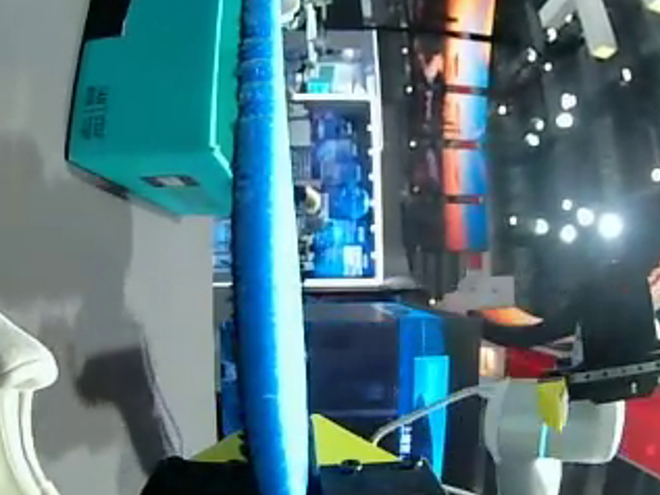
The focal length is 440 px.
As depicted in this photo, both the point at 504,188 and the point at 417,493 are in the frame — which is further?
the point at 504,188

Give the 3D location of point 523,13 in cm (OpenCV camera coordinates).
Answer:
(281.7, -339.3, 529.5)

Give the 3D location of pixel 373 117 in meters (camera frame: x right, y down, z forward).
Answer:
(0.605, -1.788, 5.869)

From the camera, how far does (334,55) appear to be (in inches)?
228.41

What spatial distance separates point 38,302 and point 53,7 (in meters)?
0.254

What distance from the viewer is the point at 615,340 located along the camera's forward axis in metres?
0.290

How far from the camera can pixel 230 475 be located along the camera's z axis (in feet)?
0.252

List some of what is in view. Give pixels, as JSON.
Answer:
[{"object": "insole", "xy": [267, 219]}]

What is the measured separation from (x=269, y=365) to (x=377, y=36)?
21.513 ft

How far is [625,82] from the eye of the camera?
3788 millimetres

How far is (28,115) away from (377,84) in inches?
237.59

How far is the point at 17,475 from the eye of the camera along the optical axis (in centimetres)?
14.8

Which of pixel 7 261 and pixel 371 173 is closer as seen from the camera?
pixel 7 261

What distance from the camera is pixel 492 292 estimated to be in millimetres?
5866

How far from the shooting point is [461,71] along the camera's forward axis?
5.776 metres

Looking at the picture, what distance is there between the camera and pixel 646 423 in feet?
9.702

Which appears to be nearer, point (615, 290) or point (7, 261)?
point (7, 261)

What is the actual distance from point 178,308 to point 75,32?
473mm
